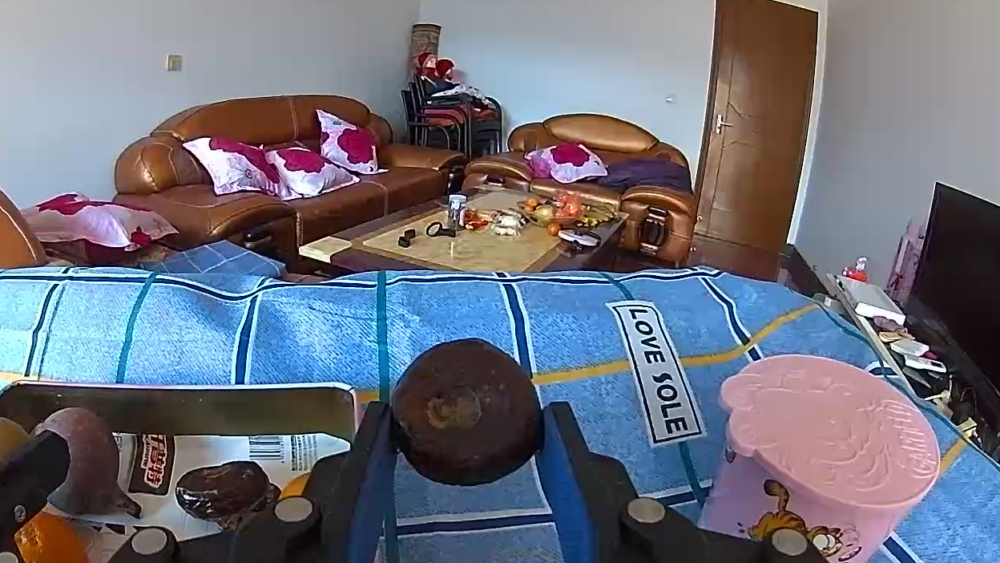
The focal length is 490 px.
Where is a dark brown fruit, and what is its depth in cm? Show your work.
Pixel: (467, 414)
Edge pixels: (393, 420), (540, 404)
Size in the image = √((540 − 393)² + (420 − 404)²) = 148 px
Actual size ≈ 3.4 cm
Depth = focal length × actual size / size in the image = 490 × 3.4 / 148 = 11.3 cm
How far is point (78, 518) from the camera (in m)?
0.159
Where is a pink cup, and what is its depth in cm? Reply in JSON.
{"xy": [828, 458], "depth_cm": 13.1}
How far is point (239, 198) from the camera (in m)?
1.857
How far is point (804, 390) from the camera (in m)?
0.169
